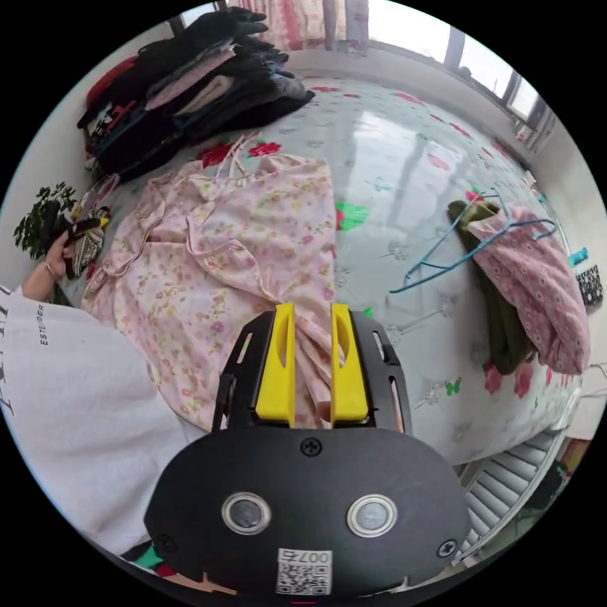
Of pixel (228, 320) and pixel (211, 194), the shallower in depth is pixel (228, 320).
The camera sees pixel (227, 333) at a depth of 230 mm.
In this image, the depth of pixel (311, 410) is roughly 205 mm.
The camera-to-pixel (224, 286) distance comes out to 253 mm.
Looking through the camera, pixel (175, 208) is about 289 mm away.
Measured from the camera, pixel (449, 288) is 235 mm away.
